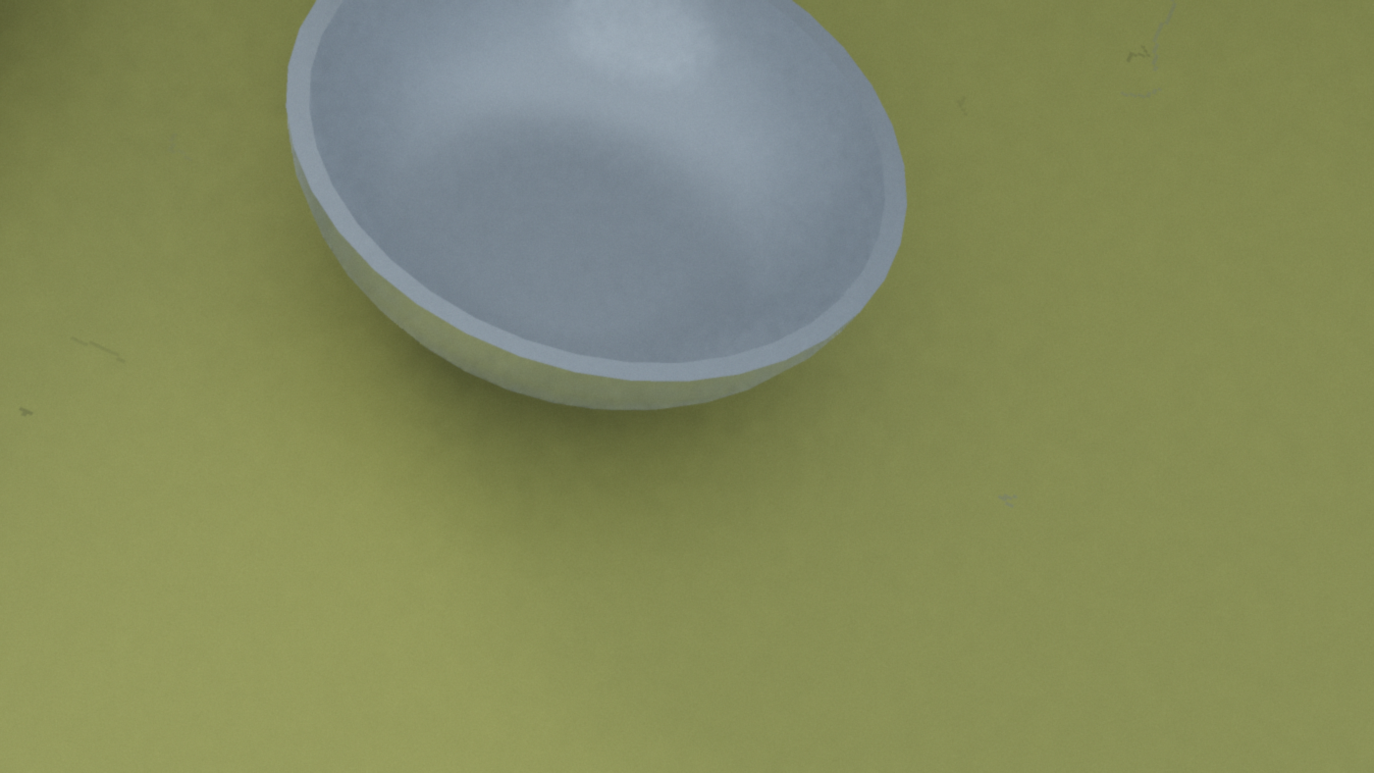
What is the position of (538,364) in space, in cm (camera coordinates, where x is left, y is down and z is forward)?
(1.9, -0.3, 57.7)

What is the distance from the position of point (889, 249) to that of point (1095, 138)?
2.78 inches

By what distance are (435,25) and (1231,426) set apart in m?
0.122

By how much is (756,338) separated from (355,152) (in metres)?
0.059

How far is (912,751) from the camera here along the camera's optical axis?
58.4cm

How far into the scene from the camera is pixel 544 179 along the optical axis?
2.056 ft

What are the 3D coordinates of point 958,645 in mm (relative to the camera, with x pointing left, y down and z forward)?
(-35, 33, 597)

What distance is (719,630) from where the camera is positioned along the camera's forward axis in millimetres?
589

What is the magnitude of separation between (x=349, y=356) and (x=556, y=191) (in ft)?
0.136

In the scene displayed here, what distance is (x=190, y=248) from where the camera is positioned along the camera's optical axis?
0.608 m

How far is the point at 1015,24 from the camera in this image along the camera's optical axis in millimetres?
676

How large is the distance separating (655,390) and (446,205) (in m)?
0.053

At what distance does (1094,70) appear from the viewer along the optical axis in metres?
0.674

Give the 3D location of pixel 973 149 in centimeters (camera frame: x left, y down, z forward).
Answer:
(-4.1, -3.4, 65.7)

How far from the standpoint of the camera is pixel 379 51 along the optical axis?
0.620 metres

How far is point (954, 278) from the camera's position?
640 millimetres

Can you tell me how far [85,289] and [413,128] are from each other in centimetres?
5.3

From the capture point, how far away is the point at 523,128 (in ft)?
2.073
